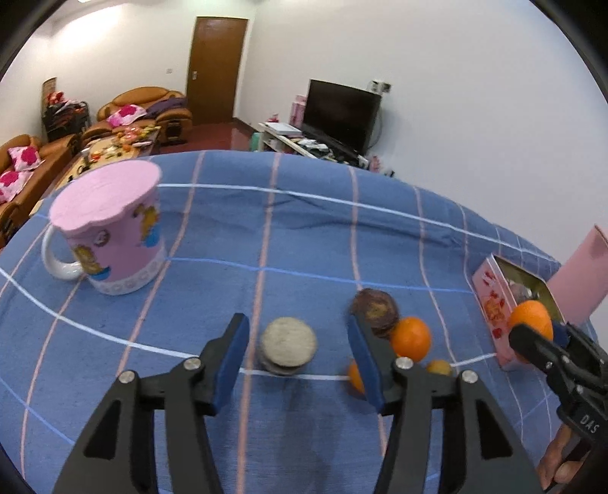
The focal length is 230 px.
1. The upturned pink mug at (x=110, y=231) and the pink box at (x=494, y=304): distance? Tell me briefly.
Just about 38.3 centimeters.
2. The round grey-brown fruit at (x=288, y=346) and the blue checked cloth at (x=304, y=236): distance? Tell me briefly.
Just about 13.0 centimeters.
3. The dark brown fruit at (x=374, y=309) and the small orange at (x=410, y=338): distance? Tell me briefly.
Just about 3.7 centimeters.
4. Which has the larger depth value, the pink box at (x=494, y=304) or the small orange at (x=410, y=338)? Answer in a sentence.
The pink box, it's more distant.
